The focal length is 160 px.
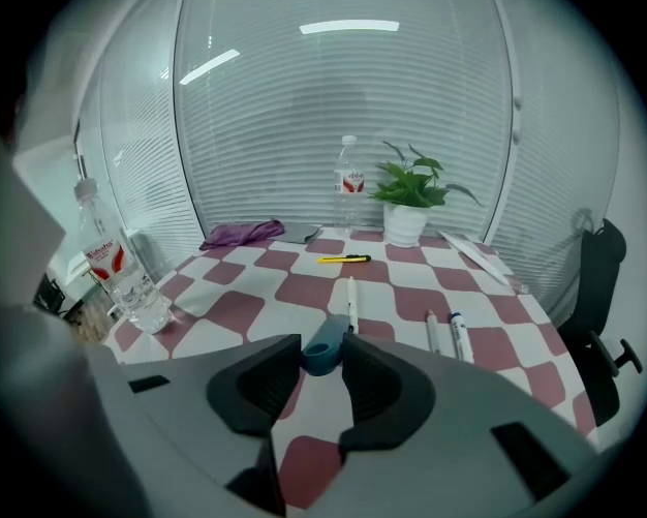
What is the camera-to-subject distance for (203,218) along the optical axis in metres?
0.57

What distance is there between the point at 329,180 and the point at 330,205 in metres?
0.07

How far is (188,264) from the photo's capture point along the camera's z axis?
0.32m

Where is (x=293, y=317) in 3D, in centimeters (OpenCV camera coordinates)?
(-4.0, 7.8, 19.8)

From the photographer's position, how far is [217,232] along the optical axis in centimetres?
40.2

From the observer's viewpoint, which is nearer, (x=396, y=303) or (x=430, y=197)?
(x=396, y=303)

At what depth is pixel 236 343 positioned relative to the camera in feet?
0.54

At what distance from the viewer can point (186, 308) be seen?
0.676 feet

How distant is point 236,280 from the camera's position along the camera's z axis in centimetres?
26.5

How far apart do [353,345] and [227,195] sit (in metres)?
0.62

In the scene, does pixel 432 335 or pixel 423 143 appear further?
pixel 423 143

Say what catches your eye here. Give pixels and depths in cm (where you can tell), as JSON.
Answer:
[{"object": "water bottle", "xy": [148, 305]}, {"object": "white pen", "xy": [351, 301], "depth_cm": 21.4}, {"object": "teal-blue tube", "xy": [326, 352]}, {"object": "yellow utility knife", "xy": [343, 259], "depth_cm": 29.6}]

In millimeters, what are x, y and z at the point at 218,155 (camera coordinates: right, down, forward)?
(-360, -354, 418)

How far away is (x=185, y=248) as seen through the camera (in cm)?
68.1

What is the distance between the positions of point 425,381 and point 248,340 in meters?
0.19

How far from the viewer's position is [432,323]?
16.4 centimetres

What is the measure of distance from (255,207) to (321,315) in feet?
1.52

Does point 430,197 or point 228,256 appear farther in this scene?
point 228,256
